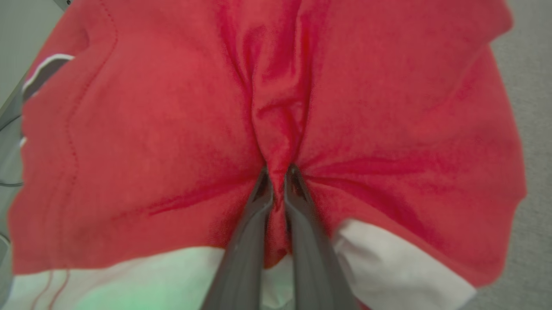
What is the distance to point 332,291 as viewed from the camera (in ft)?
0.168
